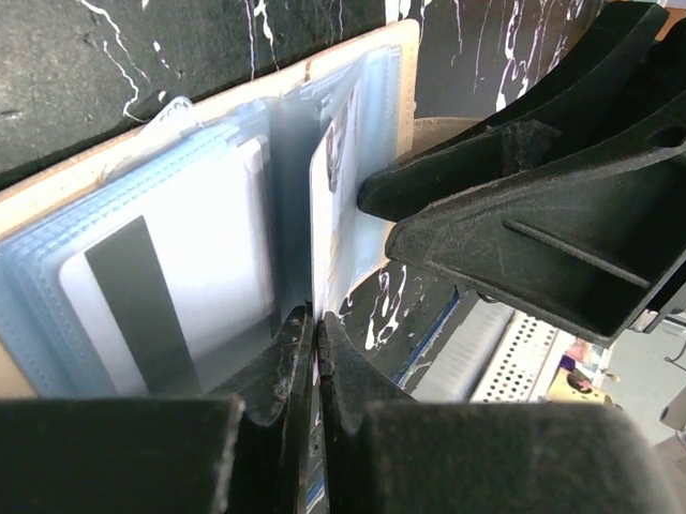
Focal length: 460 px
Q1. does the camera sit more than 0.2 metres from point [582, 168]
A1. No.

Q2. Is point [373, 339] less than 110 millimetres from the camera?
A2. No.

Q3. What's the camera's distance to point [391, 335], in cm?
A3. 29.6 centimetres.

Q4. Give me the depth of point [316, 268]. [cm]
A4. 13.6 centimetres.

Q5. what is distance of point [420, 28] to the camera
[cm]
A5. 17.2 centimetres.

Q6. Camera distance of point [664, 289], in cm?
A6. 15.6 centimetres.

